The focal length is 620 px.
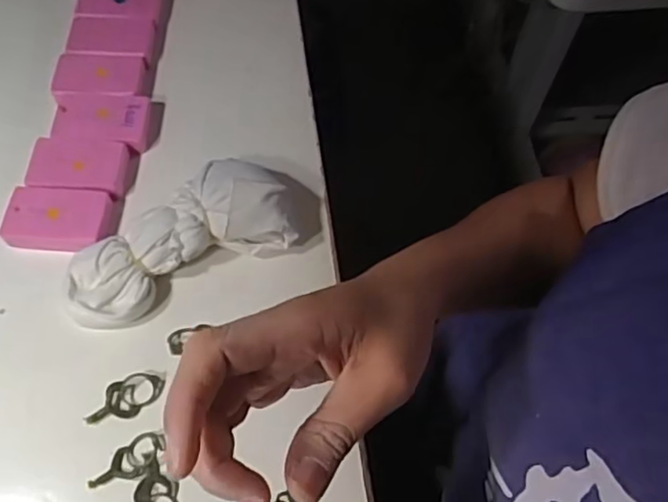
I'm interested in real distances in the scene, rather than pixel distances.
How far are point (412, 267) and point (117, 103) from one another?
30.4 cm

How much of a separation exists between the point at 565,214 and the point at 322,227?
0.173 m

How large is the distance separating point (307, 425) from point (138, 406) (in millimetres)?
197

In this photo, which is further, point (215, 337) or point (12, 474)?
point (12, 474)

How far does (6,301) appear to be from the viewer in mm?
432

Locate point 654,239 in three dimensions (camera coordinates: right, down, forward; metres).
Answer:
(0.142, -0.005, 0.277)

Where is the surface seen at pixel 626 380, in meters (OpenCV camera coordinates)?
(0.126, 0.056, 0.270)

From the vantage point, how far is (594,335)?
0.289 meters

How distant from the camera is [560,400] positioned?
0.292 metres

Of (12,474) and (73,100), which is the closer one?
(12,474)

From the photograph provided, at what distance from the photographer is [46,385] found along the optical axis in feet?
1.344

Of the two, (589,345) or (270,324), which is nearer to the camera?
(270,324)

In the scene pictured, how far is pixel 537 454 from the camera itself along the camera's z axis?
291mm

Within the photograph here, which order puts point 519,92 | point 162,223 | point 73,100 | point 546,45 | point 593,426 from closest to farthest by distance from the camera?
point 593,426 < point 162,223 < point 73,100 < point 546,45 < point 519,92

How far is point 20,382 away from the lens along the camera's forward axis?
41.0 centimetres

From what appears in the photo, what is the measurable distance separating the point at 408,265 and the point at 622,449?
124mm

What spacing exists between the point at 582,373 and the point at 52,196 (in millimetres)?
370

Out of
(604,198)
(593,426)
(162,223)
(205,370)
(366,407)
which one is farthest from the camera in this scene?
(162,223)

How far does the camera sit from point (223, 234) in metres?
0.423

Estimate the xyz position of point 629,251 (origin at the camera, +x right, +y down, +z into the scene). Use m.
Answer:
(0.136, 0.000, 0.289)

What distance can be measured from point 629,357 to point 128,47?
1.470 feet

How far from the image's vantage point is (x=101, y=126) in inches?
19.08

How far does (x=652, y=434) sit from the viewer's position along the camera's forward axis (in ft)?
0.822
